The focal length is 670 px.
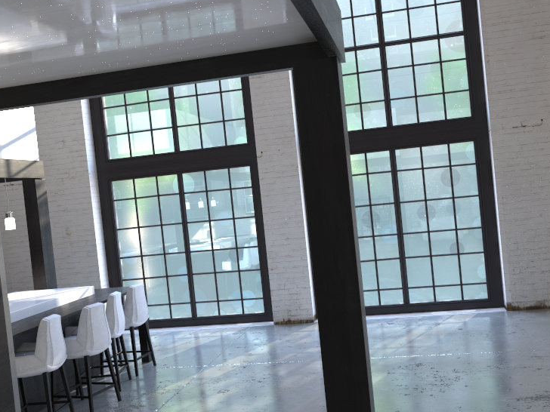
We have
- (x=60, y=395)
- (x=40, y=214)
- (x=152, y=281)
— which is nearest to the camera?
(x=60, y=395)

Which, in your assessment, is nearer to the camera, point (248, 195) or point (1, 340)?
point (1, 340)

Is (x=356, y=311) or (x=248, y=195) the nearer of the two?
(x=356, y=311)

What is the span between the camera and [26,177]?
7.19 meters

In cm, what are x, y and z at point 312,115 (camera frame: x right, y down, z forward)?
(13, -32, 237)

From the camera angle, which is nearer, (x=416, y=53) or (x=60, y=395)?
(x=60, y=395)

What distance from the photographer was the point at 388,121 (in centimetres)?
897

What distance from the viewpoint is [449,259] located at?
8894 millimetres

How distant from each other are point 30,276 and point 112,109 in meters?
2.74

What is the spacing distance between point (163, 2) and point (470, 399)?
14.3 ft

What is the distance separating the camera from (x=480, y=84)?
8689 millimetres

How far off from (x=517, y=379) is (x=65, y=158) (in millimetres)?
6786

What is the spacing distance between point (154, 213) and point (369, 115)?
3370 mm

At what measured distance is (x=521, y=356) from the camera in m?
6.29

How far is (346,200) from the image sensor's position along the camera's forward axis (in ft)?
7.73

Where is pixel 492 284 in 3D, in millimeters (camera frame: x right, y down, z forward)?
(2842, 1020, 8743)

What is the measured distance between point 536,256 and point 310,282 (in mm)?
2879

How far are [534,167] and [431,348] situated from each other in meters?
2.91

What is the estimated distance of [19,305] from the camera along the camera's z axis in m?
6.16

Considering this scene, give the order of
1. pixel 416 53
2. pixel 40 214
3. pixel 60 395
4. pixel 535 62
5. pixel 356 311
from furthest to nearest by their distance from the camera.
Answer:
1. pixel 416 53
2. pixel 535 62
3. pixel 40 214
4. pixel 60 395
5. pixel 356 311

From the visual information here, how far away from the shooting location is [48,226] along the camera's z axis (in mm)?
7570

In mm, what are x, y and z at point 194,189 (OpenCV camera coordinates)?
(-1151, -242, 9576)

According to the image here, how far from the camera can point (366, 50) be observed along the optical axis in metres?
9.02
